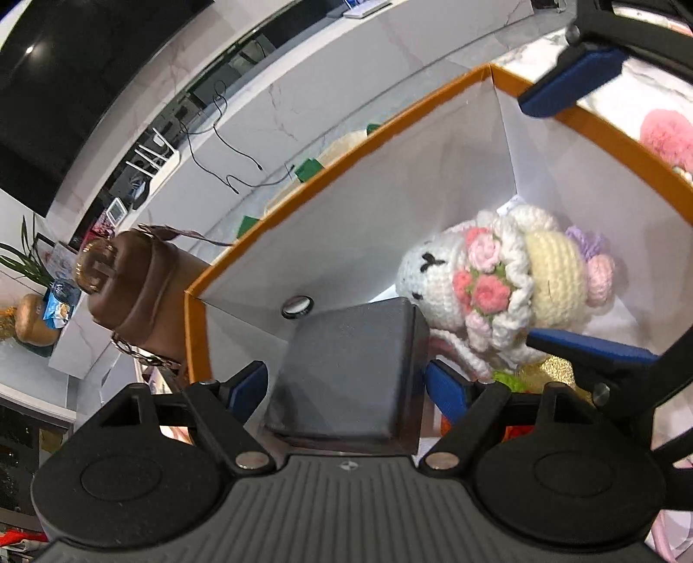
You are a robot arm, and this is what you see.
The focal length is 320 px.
Point column 583, row 239 is at a depth of 12.5cm.
Point column 457, row 160 is at a depth of 16.7cm.
Point column 108, row 260 is at a depth of 21.0cm.
Point column 425, row 119 is at a depth of 14.2cm.
